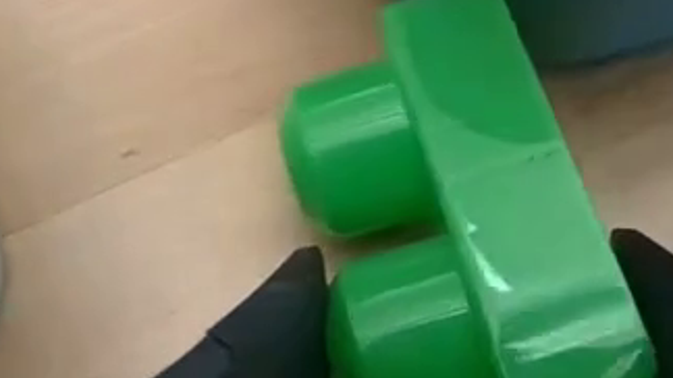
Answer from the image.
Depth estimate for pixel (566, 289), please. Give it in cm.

8.1

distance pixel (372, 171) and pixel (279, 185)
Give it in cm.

2.9

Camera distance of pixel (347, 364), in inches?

3.6

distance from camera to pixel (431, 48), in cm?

9.8

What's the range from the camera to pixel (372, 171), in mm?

101

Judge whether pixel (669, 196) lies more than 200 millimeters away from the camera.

No

